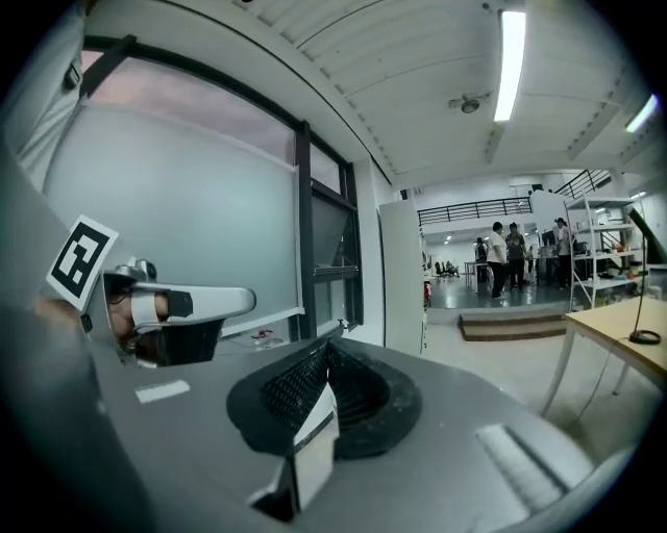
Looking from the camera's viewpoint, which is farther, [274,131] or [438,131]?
[438,131]

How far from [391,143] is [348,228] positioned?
1424mm

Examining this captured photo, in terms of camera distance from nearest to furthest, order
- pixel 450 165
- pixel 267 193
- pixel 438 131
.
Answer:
pixel 267 193, pixel 438 131, pixel 450 165

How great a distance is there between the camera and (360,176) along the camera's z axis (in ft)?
6.177

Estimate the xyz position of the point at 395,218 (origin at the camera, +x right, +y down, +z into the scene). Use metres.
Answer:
(0.702, -0.469, 1.618)

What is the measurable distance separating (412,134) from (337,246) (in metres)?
1.839

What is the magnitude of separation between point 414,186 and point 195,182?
10.100 feet

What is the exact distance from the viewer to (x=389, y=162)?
231.7cm

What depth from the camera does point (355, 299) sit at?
1881 millimetres

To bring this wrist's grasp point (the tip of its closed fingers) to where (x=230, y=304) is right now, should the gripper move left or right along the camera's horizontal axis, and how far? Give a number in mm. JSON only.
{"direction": "left", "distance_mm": 77}

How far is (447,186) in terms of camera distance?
5.929m

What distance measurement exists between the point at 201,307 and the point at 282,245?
40.85 inches

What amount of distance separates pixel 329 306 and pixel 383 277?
0.683 m

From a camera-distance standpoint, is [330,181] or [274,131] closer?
[274,131]

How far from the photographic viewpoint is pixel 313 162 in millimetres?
1486

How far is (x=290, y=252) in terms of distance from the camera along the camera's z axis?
3.745ft

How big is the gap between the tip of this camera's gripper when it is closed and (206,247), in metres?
0.864

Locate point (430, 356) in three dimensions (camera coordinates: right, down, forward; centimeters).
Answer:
(114.4, 109.9, 146.7)

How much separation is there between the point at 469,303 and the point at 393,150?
2.909m

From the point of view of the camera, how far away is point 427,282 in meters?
2.780

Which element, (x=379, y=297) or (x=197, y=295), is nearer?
(x=197, y=295)

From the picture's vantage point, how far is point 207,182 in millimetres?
681

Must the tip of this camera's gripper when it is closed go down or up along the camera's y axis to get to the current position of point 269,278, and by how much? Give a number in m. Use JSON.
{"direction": "down", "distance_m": 0.062}

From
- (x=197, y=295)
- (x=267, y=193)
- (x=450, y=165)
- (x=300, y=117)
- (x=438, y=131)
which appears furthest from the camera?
(x=450, y=165)

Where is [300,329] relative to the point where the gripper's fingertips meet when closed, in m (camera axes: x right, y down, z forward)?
(-0.227, 0.475, 1.037)

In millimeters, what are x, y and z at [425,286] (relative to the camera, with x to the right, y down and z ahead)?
(1774, 486, 2679)

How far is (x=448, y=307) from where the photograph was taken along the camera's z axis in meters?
2.290
